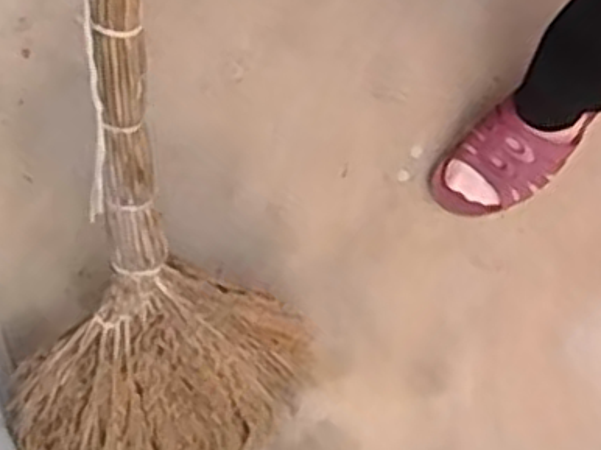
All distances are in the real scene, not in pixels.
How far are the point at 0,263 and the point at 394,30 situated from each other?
0.51 metres

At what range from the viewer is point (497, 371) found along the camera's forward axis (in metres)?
1.04

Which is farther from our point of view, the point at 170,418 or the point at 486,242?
the point at 486,242

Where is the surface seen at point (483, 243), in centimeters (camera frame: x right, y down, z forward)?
(19.5, 2.0, 106.3)

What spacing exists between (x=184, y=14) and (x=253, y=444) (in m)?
0.48

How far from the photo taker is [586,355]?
3.443ft

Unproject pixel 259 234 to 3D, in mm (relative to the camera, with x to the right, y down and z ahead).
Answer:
(-44, 10, 1042)

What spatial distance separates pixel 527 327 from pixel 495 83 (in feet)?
0.90

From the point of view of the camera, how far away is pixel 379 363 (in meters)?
1.03

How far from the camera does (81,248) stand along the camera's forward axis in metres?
1.04

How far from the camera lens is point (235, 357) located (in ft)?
3.03

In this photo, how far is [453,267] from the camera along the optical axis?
41.58 inches

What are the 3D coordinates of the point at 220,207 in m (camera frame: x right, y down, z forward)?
(-0.086, -0.018, 1.043)

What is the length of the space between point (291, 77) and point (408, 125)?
0.14 m

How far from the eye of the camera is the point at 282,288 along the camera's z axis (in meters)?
1.03

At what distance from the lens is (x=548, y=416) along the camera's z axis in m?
1.03

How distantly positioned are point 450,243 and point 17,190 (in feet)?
1.55

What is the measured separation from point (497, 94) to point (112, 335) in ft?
1.66

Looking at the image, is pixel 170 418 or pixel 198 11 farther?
pixel 198 11

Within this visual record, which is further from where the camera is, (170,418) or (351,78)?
(351,78)

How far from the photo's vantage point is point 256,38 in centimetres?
110.5
